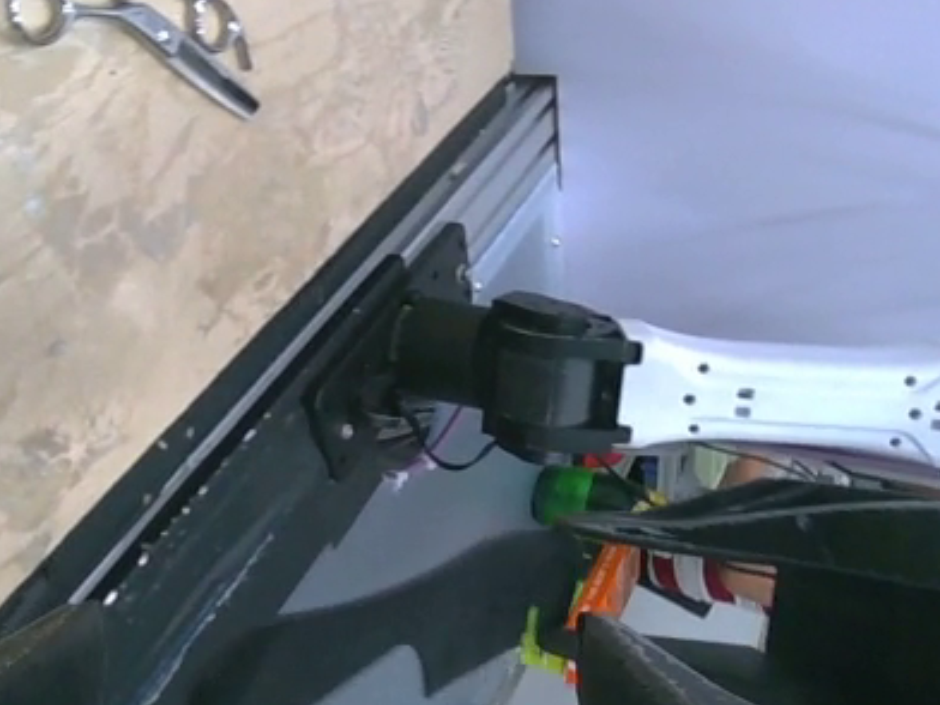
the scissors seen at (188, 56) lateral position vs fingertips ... left by 0.072 m
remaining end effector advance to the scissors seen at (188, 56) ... 0.302 m
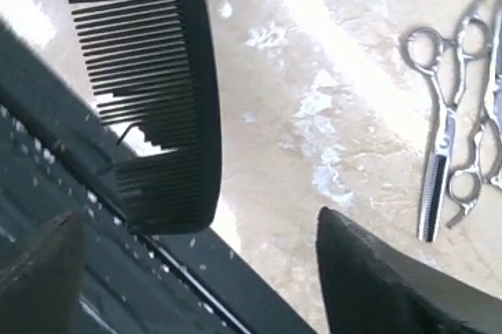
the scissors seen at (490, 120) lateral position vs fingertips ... right by 0.191 m
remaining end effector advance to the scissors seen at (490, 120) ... 0.165 m
